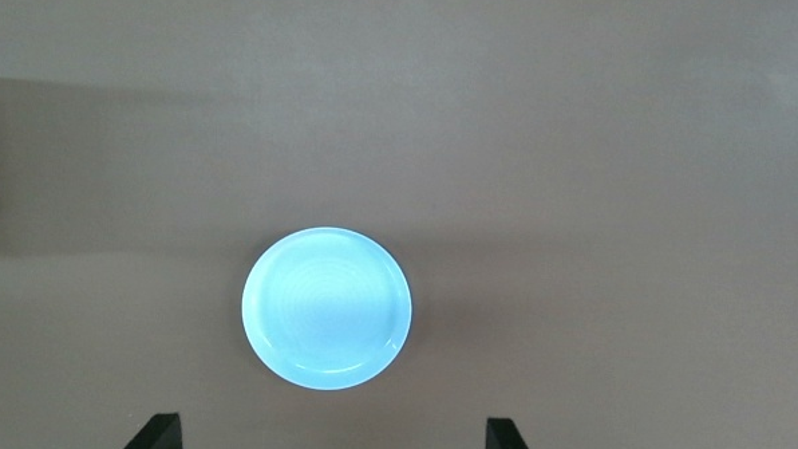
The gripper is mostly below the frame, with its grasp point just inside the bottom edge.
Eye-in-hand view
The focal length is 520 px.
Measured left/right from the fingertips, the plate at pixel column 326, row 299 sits 1.5 in to the left.
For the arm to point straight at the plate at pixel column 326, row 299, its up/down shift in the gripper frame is 2.1 in down.
